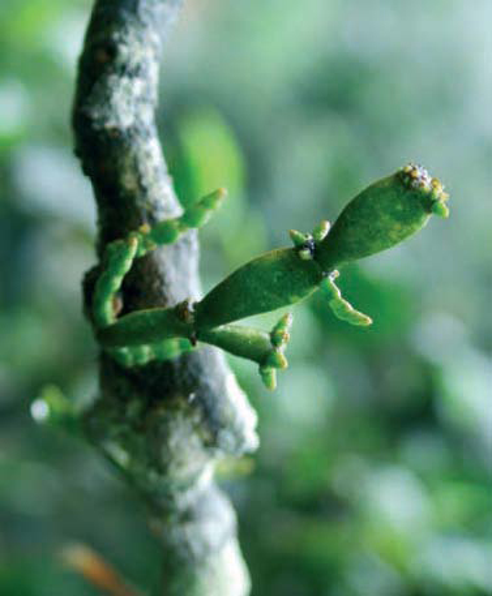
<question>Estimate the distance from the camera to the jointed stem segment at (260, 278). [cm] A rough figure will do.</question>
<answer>8 centimeters</answer>
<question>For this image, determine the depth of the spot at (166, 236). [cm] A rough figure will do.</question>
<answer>9 centimeters</answer>
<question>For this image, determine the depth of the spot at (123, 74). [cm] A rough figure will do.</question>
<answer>9 centimeters</answer>
